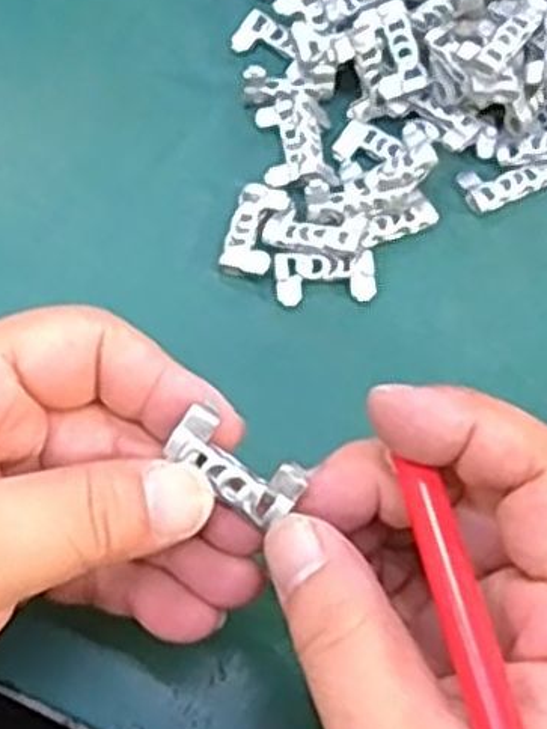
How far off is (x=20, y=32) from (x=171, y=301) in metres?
0.12

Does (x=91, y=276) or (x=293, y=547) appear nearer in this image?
(x=293, y=547)

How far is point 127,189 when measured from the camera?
0.33 m

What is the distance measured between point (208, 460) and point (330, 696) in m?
0.05

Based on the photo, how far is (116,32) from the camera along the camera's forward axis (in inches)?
13.67

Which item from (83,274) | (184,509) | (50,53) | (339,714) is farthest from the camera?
(50,53)

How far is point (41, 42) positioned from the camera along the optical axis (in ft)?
1.13

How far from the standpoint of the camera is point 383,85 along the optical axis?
328 millimetres

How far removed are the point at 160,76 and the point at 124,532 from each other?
18.3 cm

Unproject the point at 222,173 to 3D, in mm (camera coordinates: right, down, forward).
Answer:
(-17, -62, 329)

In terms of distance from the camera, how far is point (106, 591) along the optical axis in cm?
24.3

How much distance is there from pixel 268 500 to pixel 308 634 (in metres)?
0.03

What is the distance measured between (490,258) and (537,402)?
0.05m

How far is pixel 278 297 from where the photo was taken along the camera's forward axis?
311mm

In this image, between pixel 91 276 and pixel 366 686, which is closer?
pixel 366 686

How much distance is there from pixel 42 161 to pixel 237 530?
0.15 meters

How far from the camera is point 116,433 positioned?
0.23 m

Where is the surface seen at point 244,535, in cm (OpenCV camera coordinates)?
(-0.6, 3.7, 23.1)

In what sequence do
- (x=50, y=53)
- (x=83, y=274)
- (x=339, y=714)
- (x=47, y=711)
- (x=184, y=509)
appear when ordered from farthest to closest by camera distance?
1. (x=50, y=53)
2. (x=83, y=274)
3. (x=47, y=711)
4. (x=184, y=509)
5. (x=339, y=714)

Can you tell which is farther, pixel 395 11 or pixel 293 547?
pixel 395 11

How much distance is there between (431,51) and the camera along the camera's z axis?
0.32 metres

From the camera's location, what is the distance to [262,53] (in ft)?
1.12

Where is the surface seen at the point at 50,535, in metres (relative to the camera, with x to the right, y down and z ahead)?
(-0.044, 0.033, 0.206)
